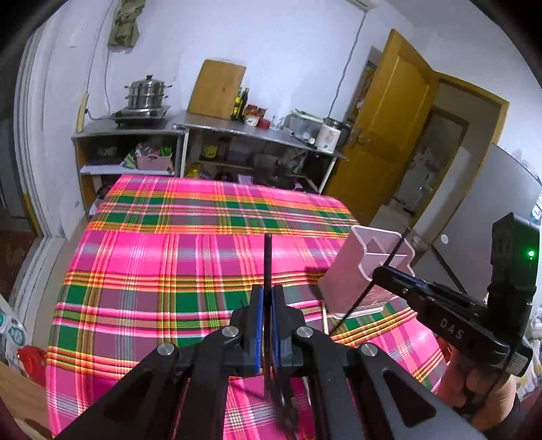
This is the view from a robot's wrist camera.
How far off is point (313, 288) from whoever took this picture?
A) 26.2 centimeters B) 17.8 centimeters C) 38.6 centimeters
C)
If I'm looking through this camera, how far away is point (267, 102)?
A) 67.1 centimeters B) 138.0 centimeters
B)
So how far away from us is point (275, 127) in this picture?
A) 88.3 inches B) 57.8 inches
B)
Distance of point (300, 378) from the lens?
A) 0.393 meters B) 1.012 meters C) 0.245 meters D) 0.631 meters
C)
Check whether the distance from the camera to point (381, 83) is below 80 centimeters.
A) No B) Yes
A)
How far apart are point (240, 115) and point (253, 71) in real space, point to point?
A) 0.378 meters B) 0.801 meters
A)
